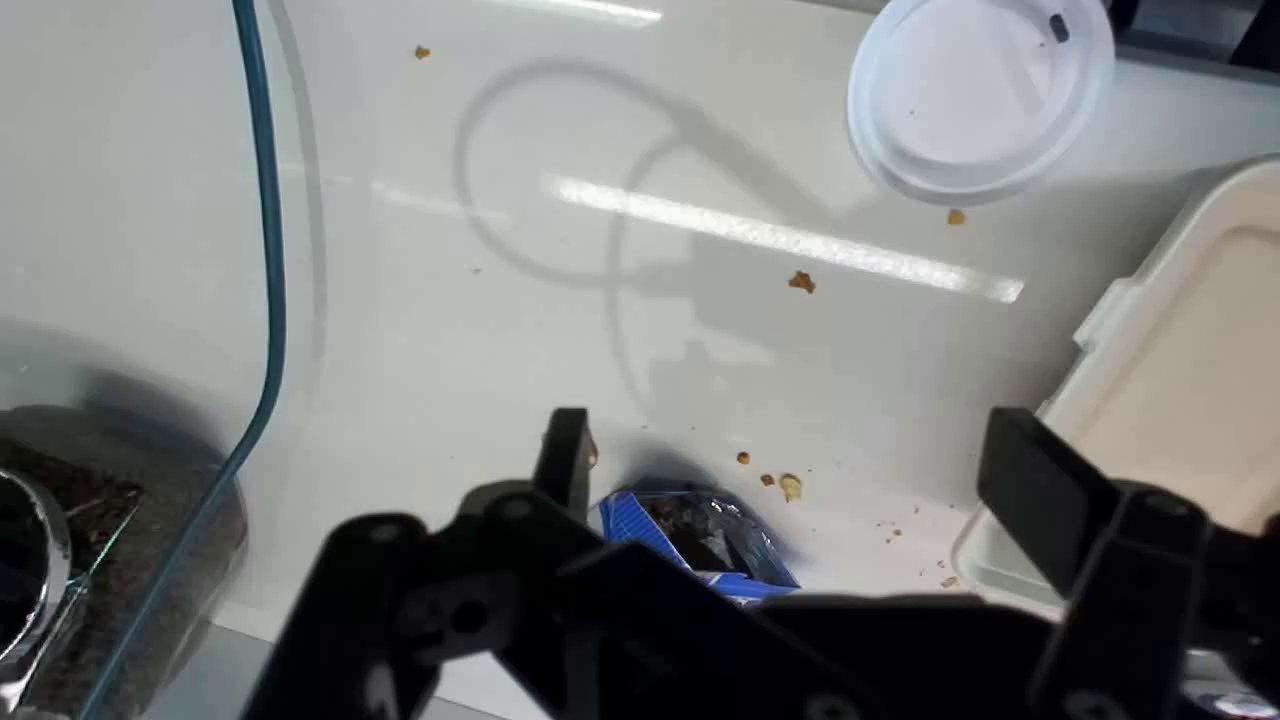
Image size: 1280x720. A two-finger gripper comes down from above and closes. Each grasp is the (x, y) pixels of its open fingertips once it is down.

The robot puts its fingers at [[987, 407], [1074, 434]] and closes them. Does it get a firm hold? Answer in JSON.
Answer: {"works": false, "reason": "misses"}

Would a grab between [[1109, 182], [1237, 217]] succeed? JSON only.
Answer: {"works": false, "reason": "slips"}

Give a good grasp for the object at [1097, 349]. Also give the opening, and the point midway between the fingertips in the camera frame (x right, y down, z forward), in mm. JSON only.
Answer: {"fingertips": [[1049, 283], [1166, 318]], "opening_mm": 50, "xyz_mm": [199, -26, 316]}

